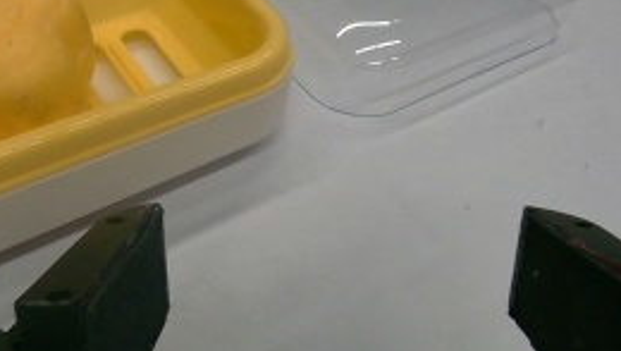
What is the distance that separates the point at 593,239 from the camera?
0.082m

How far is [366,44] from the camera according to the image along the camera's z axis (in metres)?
0.212

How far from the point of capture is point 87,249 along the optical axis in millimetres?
77

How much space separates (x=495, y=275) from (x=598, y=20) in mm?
159

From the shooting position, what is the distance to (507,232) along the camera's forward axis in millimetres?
160

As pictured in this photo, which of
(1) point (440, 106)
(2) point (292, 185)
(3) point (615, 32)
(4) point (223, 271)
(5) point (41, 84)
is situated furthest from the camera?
(3) point (615, 32)

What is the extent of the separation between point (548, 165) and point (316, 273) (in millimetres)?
93

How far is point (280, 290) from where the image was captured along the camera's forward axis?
5.40 inches

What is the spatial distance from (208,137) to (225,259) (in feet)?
0.110

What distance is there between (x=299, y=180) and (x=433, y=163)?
46 mm

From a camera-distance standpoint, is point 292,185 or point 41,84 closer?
point 41,84

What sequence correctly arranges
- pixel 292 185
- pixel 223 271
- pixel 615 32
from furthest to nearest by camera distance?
pixel 615 32 > pixel 292 185 > pixel 223 271

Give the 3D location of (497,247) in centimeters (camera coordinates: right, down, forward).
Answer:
(5.6, 2.2, 15.6)

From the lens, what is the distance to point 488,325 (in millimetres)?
138

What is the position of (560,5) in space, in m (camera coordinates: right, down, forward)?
(0.116, -0.078, 0.250)

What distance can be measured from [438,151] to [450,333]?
0.066 metres

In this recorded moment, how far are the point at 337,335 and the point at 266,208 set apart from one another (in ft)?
0.142

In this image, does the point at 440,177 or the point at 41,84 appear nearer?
the point at 41,84

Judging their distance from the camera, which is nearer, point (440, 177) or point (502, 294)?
point (502, 294)

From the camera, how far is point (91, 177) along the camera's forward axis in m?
0.125

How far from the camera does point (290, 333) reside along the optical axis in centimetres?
13.0

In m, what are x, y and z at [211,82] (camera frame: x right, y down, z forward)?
(-0.025, -0.024, 0.133)

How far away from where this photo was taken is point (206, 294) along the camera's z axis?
13.3 centimetres
